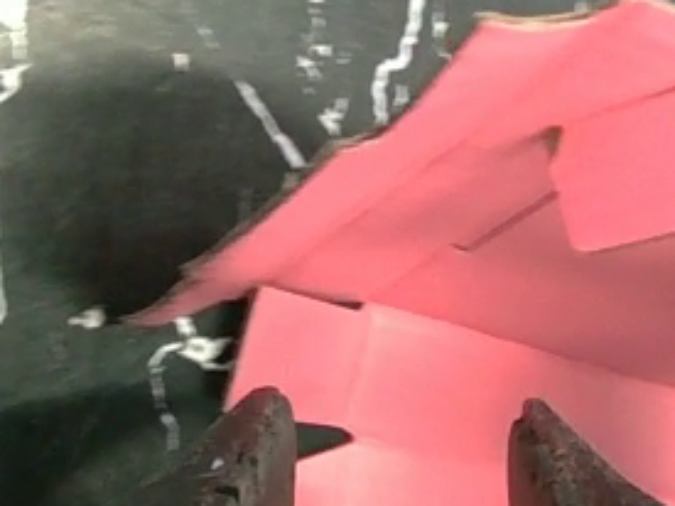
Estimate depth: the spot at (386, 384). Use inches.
Roughly 7.3 in
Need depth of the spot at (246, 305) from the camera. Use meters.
Roughly 0.169 m
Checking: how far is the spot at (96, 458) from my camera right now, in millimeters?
Roughly 155 mm
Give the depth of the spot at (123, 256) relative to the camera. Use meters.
Roughly 0.155 m
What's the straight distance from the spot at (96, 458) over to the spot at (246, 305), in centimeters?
Roughly 3.3 cm
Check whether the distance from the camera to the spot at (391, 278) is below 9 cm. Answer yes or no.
No
